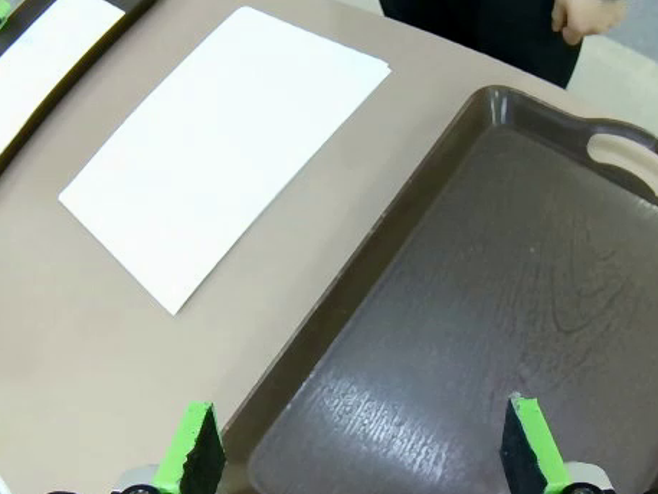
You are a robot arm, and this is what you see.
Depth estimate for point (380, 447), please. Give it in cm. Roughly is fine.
Depth: 34 cm.

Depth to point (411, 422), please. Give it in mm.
It's roughly 337 mm from the lens.

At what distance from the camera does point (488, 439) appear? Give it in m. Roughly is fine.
About 0.32 m from the camera.

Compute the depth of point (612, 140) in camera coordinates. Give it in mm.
About 375 mm.

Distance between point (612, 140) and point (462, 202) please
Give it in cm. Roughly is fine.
Around 14 cm.

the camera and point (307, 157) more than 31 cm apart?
yes

